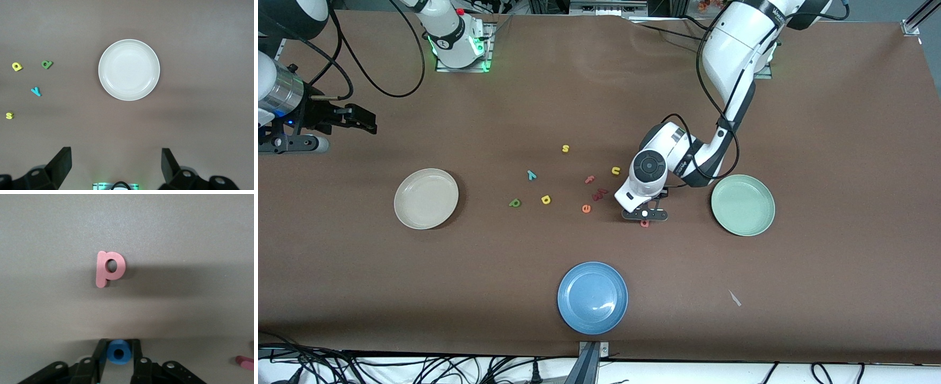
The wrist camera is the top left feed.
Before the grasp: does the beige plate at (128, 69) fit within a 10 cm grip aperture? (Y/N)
N
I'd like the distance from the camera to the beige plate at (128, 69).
512 mm
